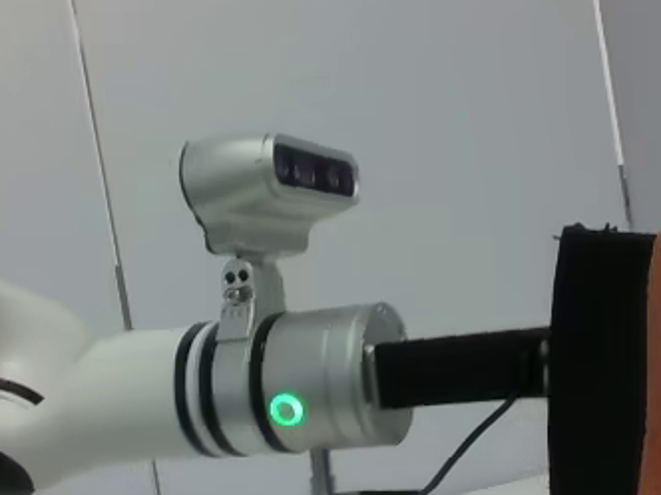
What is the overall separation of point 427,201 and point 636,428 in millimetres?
568

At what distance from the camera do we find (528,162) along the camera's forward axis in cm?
92.0

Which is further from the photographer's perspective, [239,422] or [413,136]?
[413,136]

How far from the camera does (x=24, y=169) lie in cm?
83.2

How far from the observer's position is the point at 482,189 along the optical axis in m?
0.912

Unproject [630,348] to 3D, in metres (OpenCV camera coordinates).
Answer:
(0.085, 0.029, 0.343)

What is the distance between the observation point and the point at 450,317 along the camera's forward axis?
0.908 meters

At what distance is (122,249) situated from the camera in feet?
2.783

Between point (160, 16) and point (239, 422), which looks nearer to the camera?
point (239, 422)

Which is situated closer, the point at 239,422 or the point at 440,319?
the point at 239,422

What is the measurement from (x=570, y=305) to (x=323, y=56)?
547 mm

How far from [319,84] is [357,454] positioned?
27.6 centimetres

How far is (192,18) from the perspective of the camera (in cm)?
85.9

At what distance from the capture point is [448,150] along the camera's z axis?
90.5cm

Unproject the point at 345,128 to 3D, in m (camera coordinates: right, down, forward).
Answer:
(0.011, -0.088, 0.886)

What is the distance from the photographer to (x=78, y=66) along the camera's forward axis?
2.758ft

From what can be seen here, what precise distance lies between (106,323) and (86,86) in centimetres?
16.6

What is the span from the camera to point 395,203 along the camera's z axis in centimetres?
89.6

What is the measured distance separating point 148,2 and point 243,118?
10.4 cm

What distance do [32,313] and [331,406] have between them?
0.545 feet

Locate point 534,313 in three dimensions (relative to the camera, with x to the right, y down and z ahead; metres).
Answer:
(0.157, 0.051, 0.923)
